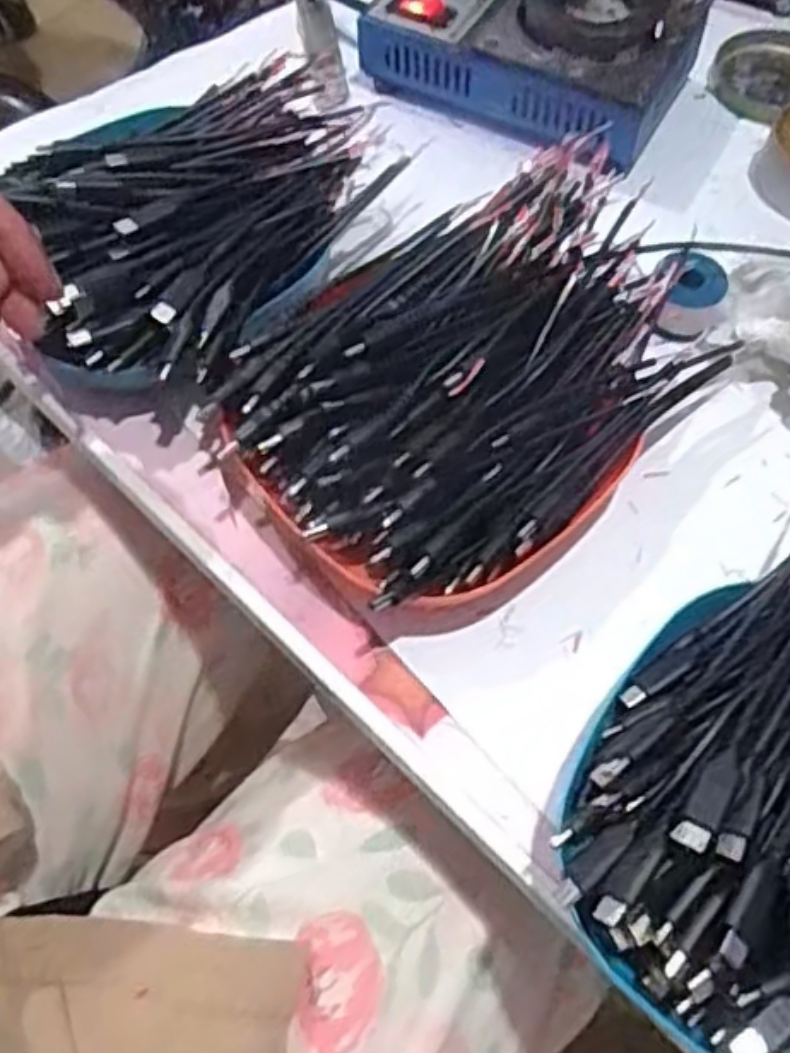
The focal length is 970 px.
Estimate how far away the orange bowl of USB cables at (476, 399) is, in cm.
36.2
